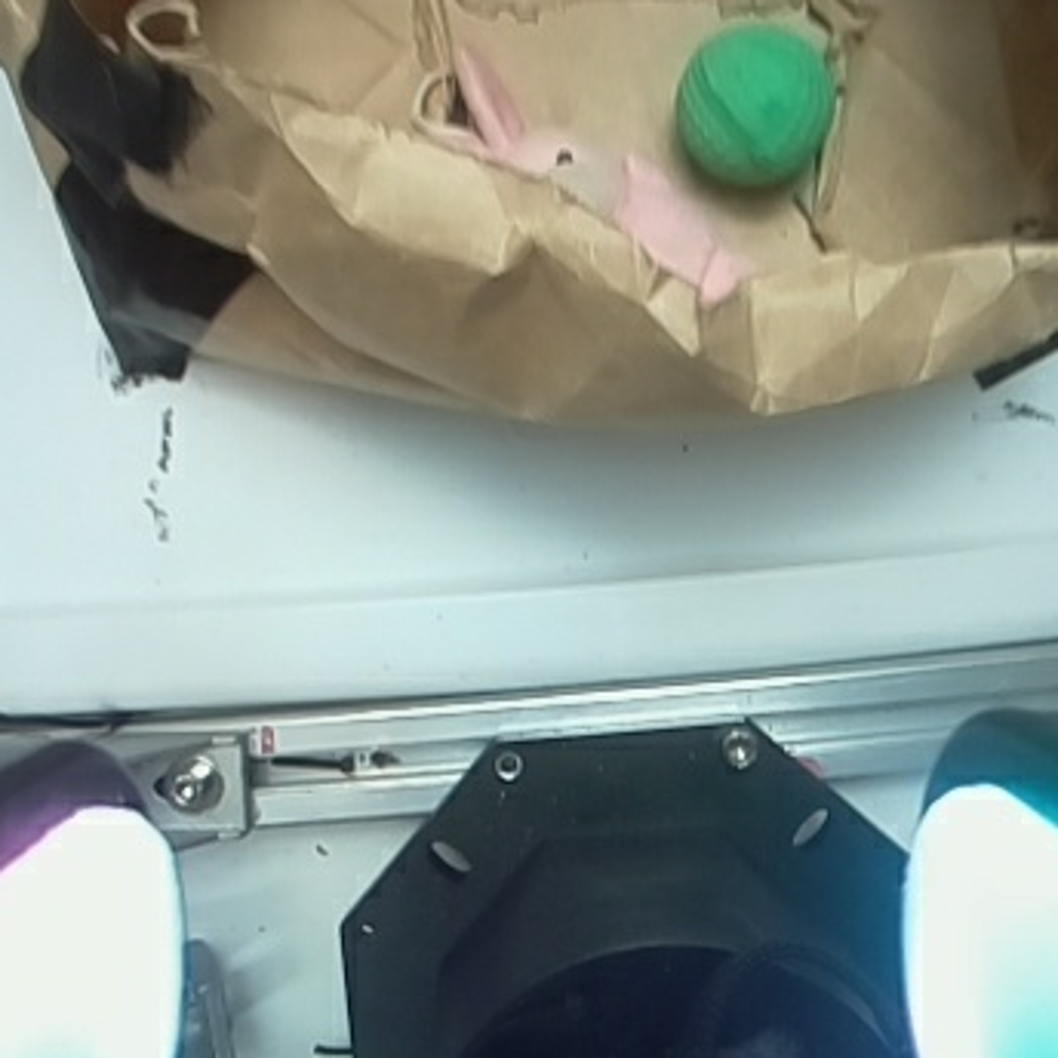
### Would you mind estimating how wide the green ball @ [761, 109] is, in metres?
0.040

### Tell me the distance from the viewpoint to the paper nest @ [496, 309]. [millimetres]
188

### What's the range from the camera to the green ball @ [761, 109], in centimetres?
25.6

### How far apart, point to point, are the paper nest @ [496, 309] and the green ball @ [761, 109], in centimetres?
11.3

